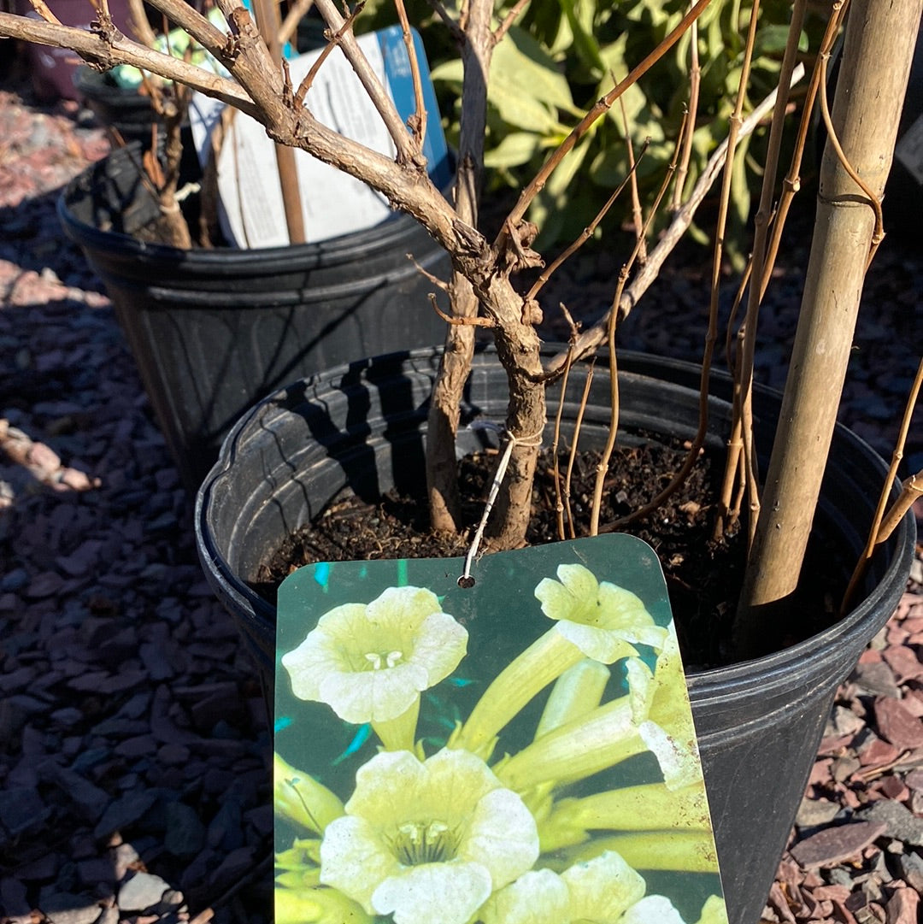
Actual length of the plastic pot lip at (694, 677), please.
Answer:
267 mm
Width of the plant tag at (319, 178) greater than 150 mm? Answer yes or no.
Answer:
no
depth of the twist tie on stem at (491, 498)
Answer:
577 mm
Judging by the image, how wide do you think the bare branch at (671, 234) is?
Answer:
6 mm
Estimate the distance from the camera to the black plastic nursery pot at (241, 307).
Answer:
873 mm
